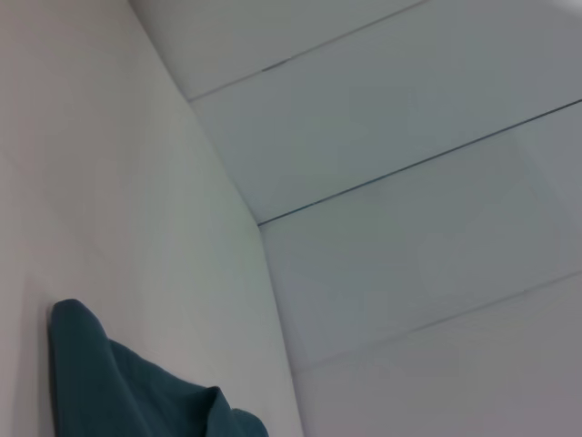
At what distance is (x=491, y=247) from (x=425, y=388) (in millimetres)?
312

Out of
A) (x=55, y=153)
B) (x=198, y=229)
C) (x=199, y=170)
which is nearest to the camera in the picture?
(x=55, y=153)

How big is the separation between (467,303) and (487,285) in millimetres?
52

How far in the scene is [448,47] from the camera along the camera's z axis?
1040mm

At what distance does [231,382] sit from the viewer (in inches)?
26.51

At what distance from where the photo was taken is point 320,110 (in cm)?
109.1

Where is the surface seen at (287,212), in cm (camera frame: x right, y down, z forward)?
(0.6, -2.3, 129.0)

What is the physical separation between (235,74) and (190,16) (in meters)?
0.130

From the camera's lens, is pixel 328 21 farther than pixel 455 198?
No

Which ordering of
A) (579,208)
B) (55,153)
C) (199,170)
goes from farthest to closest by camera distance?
(579,208), (199,170), (55,153)

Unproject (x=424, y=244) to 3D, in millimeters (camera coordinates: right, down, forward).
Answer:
(284, 45, 1133)

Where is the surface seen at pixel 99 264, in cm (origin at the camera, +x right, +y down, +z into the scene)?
(-14.9, 3.4, 44.6)

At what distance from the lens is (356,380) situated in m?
1.011

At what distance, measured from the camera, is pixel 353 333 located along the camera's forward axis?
1069 mm

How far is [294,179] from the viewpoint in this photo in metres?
1.217

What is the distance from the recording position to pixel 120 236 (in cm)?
50.7

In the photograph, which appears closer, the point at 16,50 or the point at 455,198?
the point at 16,50

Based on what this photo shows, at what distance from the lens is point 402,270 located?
1113mm

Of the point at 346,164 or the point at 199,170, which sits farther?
the point at 346,164

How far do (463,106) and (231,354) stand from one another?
0.742 metres

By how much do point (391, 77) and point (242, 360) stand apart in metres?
0.617

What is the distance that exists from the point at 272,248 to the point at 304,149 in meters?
0.243

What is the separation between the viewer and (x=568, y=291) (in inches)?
38.81
